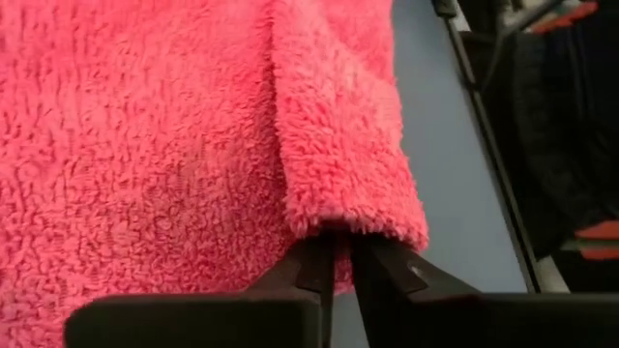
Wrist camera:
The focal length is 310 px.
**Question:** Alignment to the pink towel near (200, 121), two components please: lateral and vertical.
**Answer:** 0.049 metres to the left and 0.037 metres up.

